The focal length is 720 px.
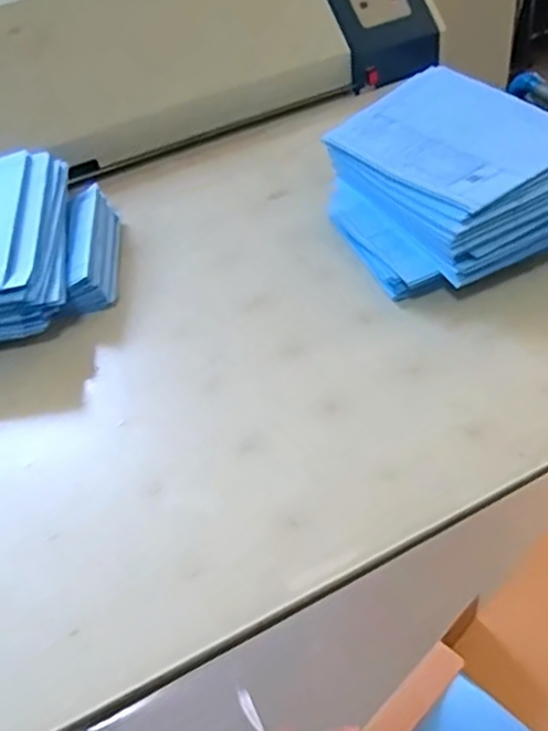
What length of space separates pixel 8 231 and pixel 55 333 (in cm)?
13.7

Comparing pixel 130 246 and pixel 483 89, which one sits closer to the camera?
pixel 483 89

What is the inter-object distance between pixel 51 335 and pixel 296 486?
39.9 cm

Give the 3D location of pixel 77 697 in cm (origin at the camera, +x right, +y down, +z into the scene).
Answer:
(-15.3, 25.8, 58.3)

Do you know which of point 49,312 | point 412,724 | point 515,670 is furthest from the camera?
point 49,312

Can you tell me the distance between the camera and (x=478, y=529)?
647 millimetres

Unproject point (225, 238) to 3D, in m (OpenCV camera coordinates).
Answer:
(-0.067, -0.178, 0.997)

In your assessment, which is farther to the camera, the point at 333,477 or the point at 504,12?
the point at 504,12

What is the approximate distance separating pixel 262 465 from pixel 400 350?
8.44 inches

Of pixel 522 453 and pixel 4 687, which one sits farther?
pixel 522 453

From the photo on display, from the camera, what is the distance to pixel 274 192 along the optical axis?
1.075 m

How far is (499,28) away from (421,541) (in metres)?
1.323

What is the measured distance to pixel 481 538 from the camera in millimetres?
641

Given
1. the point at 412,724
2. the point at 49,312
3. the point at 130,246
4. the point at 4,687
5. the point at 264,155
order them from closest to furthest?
1. the point at 412,724
2. the point at 4,687
3. the point at 49,312
4. the point at 130,246
5. the point at 264,155

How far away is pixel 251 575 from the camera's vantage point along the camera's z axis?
2.096 ft

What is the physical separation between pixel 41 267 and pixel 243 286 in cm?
24.4

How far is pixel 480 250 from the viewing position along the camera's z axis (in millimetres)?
791

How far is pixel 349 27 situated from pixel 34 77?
54.8 centimetres

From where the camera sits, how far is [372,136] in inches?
36.77

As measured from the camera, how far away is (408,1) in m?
1.257

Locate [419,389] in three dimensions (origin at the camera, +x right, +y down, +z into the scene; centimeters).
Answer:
(15.6, 2.5, 77.0)

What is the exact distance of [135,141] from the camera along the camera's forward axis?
1.196 m

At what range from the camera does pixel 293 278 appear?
91.1 cm
